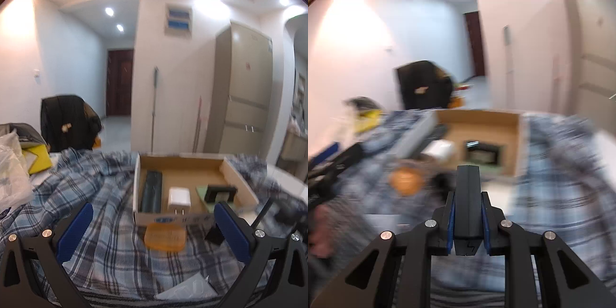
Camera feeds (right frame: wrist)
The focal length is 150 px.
Verify: the spot at column 542, row 160 has smaller depth from the camera than the flat black stand @ column 468, row 190.
A) Yes
B) No
B) No
Estimate depth: the spot at column 463, row 193.
A) 0.104 m
B) 0.049 m
C) 0.023 m
A) 0.104 m
the box @ column 487, row 123 or the spot at column 559, row 93 nearer to camera
A) the spot at column 559, row 93
B) the box @ column 487, row 123
B) the box @ column 487, row 123
i need the depth for the spot at column 468, row 148
A) 0.428 m
B) 0.143 m
C) 0.248 m
C) 0.248 m
What's the depth to the spot at column 555, row 122?
A) 0.317 m
B) 0.492 m
A) 0.317 m
Is the spot at column 485, row 111 less than 0.2 m away from where the picture was taken?
A) No
B) Yes
A) No
What's the depth to the spot at column 486, row 85?
A) 7.275 m
B) 3.208 m
C) 4.831 m
D) 2.130 m
B) 3.208 m
